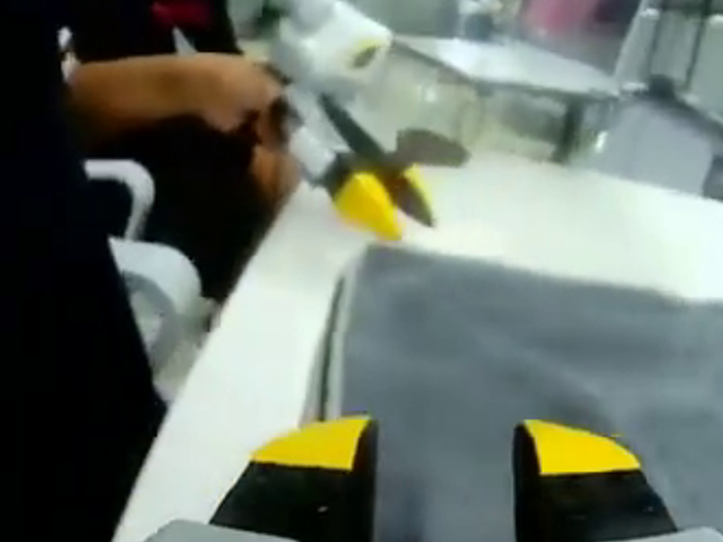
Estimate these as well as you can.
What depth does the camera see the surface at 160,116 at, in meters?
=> roughly 0.36 meters
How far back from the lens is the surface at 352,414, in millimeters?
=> roughly 210 millimeters
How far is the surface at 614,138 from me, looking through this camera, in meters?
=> roughly 2.44 meters
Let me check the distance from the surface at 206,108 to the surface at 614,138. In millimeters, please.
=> roughly 2761 millimeters
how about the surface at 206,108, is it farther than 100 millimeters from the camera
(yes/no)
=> yes
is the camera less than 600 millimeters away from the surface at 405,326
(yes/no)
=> yes
